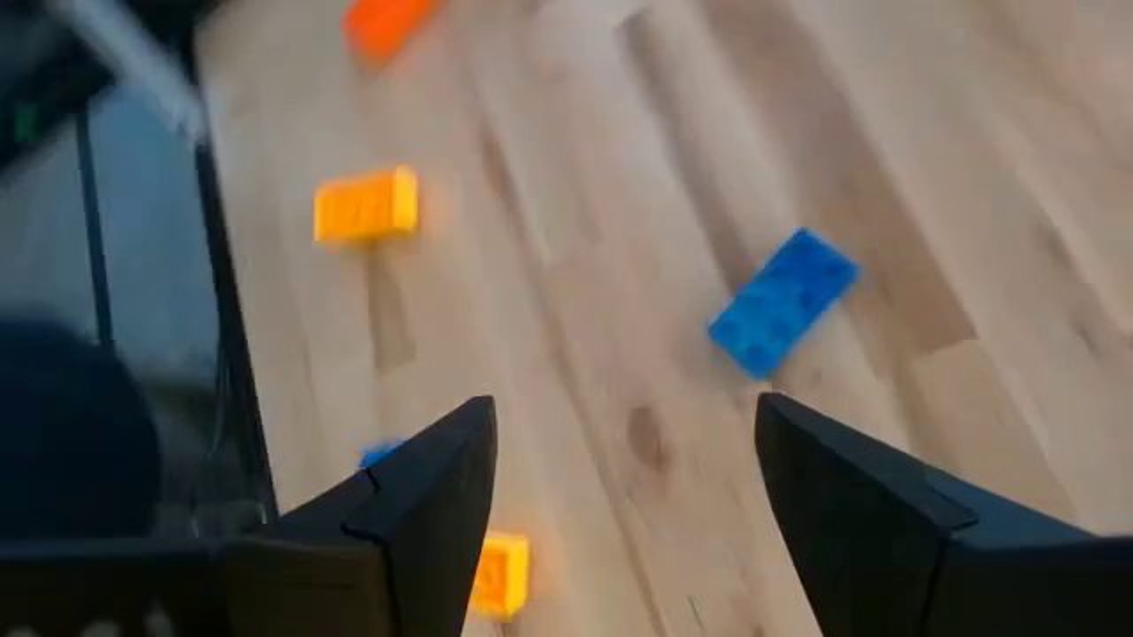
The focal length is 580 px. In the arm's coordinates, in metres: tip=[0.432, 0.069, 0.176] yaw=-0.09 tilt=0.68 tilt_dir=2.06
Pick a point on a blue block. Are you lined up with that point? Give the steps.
Blue block: at (808, 275)
Where the gripper would land, going straight down: (754, 427)
Gap right in the picture: about 0.030 m
Gap up in the picture: about 0.066 m
Picture right, in the arm's axes = (cos(yaw), sin(yaw)) = (cos(-0.09), sin(-0.09)) = (0.996, -0.090)
Picture up, in the arm's axes = (-sin(yaw), cos(yaw)) = (0.090, 0.996)
Move = gap right * picture right + gap up * picture up = 0.030 * (0.996, -0.090) + 0.066 * (0.090, 0.996) = (0.036, 0.063) m
New position = tip + move = (0.432, 0.069) + (0.036, 0.063) = (0.468, 0.132) m
Length of the move = sqrt(0.036^2 + 0.063^2) = 0.073 m
Lined up (within 0.02 m)? 0.073 >= 0.02, so no
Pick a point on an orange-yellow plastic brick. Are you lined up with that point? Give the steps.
Orange-yellow plastic brick: at (376, 27)
Where the gripper would land, going straight down: (754, 427)
Gap right in the picture: about -0.218 m
Gap up in the picture: about 0.258 m
Picture right, in the arm's axes = (cos(yaw), sin(yaw)) = (cos(-0.09), sin(-0.09)) = (0.996, -0.090)
Picture up, in the arm's axes = (-sin(yaw), cos(yaw)) = (0.090, 0.996)
Move = gap right * picture right + gap up * picture up = -0.218 * (0.996, -0.090) + 0.258 * (0.090, 0.996) = (-0.194, 0.277) m
New position = tip + move = (0.432, 0.069) + (-0.194, 0.277) = (0.238, 0.346) m
Length of the move = sqrt((-0.194)^2 + 0.277^2) = 0.338 m
Lined up (within 0.02 m)? 0.338 >= 0.02, so no
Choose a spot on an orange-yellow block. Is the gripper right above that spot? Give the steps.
Orange-yellow block: at (363, 204)
Where the gripper would land, going straight down: (754, 427)
Gap right in the picture: about -0.216 m
Gap up in the picture: about 0.135 m
Picture right, in the arm's axes = (cos(yaw), sin(yaw)) = (cos(-0.09), sin(-0.09)) = (0.996, -0.090)
Picture up, in the arm's axes = (-sin(yaw), cos(yaw)) = (0.090, 0.996)
Move = gap right * picture right + gap up * picture up = -0.216 * (0.996, -0.090) + 0.135 * (0.090, 0.996) = (-0.203, 0.154) m
New position = tip + move = (0.432, 0.069) + (-0.203, 0.154) = (0.229, 0.223) m
Length of the move = sqrt((-0.203)^2 + 0.154^2) = 0.255 m
Lined up (within 0.02 m)? 0.255 >= 0.02, so no
